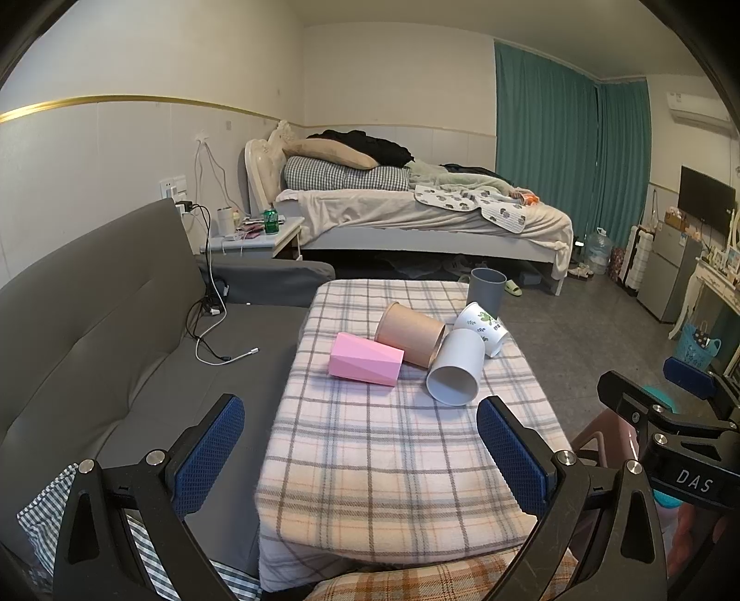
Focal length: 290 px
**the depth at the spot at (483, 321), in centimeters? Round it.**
About 44 cm

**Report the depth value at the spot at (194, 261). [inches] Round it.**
About 36 in

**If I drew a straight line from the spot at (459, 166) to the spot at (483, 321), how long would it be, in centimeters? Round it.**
About 250 cm

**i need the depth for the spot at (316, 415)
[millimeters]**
About 356 mm

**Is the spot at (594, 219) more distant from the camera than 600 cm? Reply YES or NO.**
NO

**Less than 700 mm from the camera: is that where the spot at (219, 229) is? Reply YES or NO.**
NO

